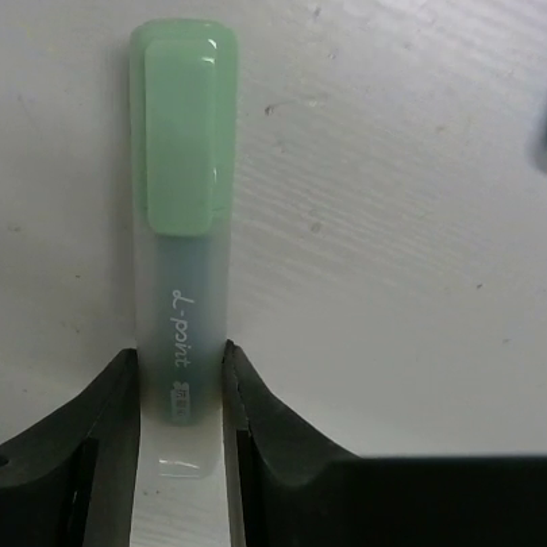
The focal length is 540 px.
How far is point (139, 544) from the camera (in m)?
0.184
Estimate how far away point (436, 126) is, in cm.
13.9
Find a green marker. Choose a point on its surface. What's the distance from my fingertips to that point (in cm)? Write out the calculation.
Where the fingertips would meet: at (183, 359), depth ≈ 14.9 cm
Green marker: at (183, 60), depth ≈ 11.4 cm
Ahead = object depth - fingertip depth = 11.4 - 14.9 = -3.5 cm
Right of the fingertips ≈ 0.1 cm
Down from the fingertips ≈ -6.8 cm
Straight-line distance = √(ahead² + right² + down²) = √((-3.5)² + 0.1² + (-6.8)²) = 7.6 cm
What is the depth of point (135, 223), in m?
0.136
